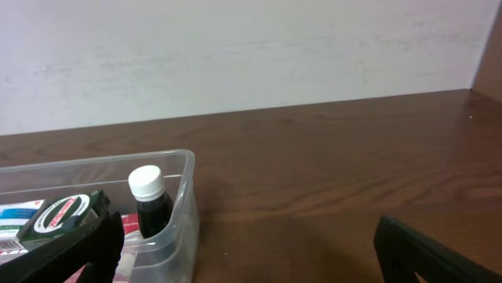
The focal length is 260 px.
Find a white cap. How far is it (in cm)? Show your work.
Position in the image: (145, 177)
Opposite edges: (141, 166), (152, 200)
Size in the image = √((152 − 141)² + (200 − 166)²) = 36 px
Real size ≈ 3.3 cm
Distance from the camera = focal length × real size ÷ size in the image = 260 × 3.3 ÷ 36 = 23.8 cm
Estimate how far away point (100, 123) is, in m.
0.624
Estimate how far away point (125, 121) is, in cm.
62.5
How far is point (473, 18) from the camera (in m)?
0.537
